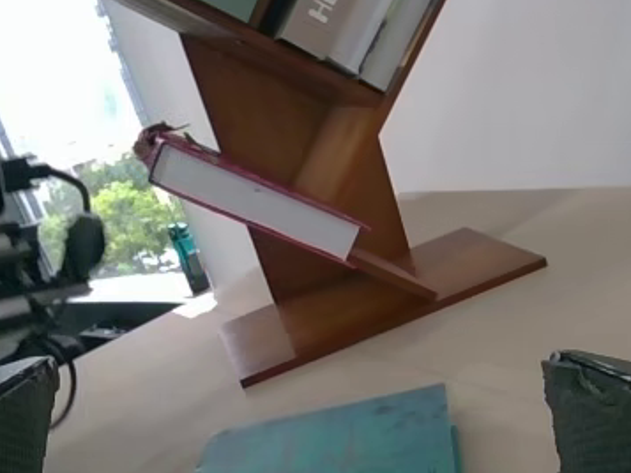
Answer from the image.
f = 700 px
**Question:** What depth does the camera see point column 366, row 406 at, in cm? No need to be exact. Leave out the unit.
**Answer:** 42

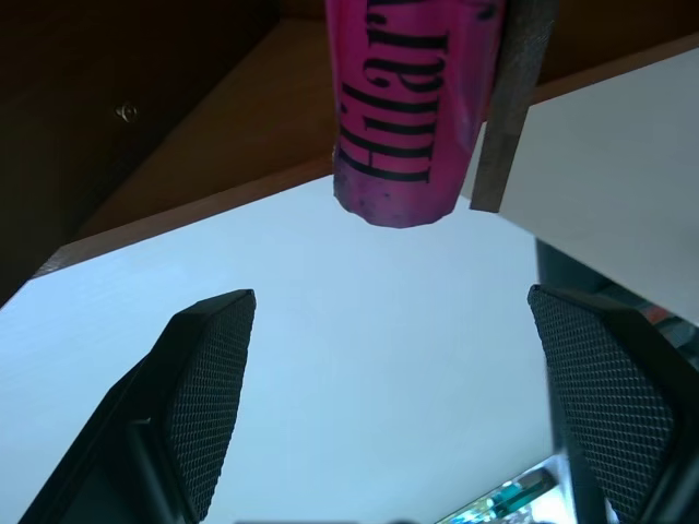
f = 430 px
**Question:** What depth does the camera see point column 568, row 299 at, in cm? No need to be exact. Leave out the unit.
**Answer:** 9

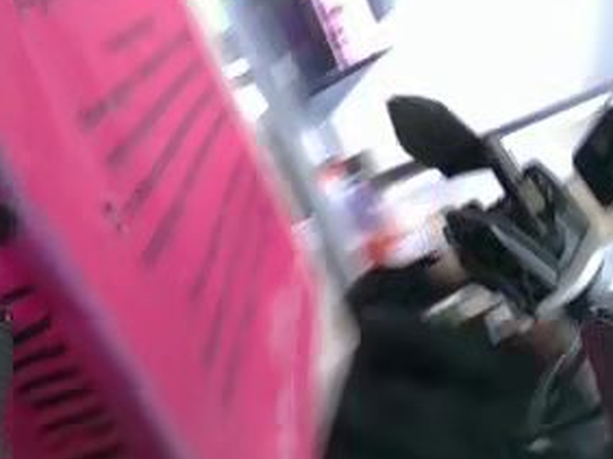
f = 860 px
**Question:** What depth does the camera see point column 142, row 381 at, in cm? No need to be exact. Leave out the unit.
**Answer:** 12

